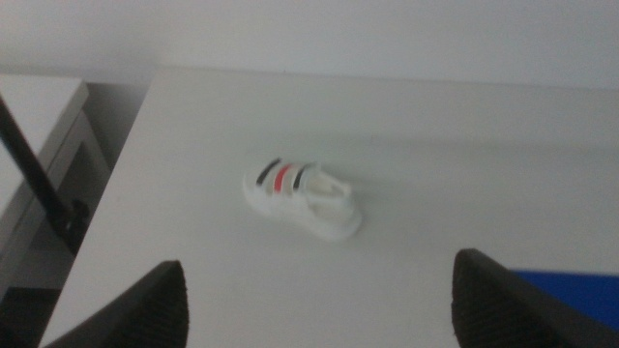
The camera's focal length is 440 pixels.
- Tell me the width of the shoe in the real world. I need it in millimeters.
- 64 mm.
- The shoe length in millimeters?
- 113 mm.
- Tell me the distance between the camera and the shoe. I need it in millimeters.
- 406 mm.
